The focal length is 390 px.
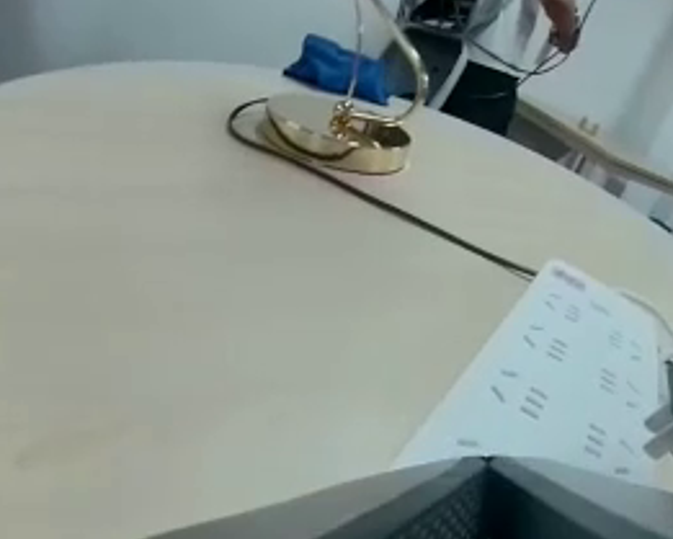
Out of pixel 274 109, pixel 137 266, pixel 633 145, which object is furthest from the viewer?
pixel 633 145

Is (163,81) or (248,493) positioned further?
(163,81)

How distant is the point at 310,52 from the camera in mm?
548

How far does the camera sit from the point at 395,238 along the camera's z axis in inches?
10.45

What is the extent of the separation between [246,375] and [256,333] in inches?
0.88

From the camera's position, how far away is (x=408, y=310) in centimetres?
20.5

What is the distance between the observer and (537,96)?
177.2cm

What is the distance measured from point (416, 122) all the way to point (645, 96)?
2404mm

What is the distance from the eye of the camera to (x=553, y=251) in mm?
305

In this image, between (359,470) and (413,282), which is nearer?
(359,470)

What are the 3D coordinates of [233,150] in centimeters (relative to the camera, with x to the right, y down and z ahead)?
(-8.4, -9.2, 32.1)

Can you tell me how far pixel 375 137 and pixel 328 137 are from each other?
0.049 metres

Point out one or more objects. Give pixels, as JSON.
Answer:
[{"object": "power strip", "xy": [550, 364]}]

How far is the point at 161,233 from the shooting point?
0.715 feet

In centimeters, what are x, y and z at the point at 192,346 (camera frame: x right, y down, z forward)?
(-5.9, 3.0, 16.3)

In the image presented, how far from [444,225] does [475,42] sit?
0.994 meters

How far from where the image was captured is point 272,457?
5.17 inches

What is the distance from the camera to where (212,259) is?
0.209 meters
